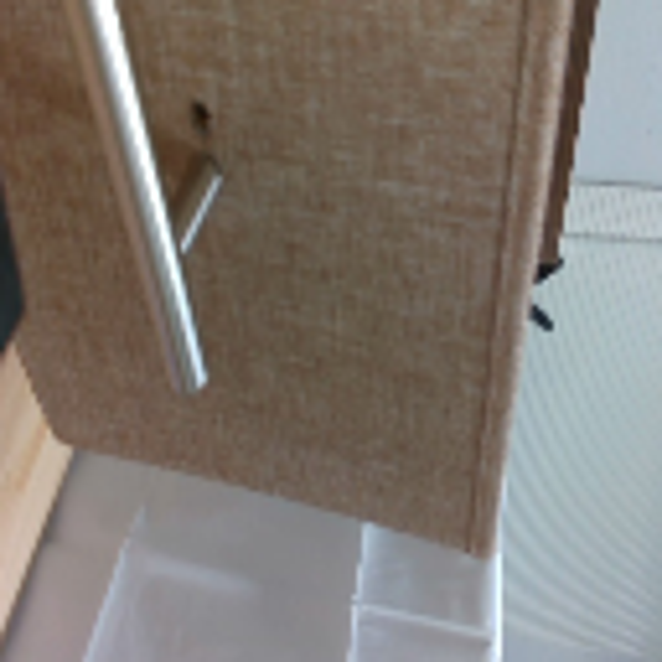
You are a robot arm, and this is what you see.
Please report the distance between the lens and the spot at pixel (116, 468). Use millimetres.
710 millimetres
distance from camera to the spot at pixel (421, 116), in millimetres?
162 millimetres
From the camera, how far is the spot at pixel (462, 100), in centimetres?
15.7 centimetres
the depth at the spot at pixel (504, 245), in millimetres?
175 millimetres
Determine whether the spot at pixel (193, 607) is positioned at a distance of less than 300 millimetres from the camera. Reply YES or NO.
NO
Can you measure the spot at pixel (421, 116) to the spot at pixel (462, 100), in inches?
0.4 inches
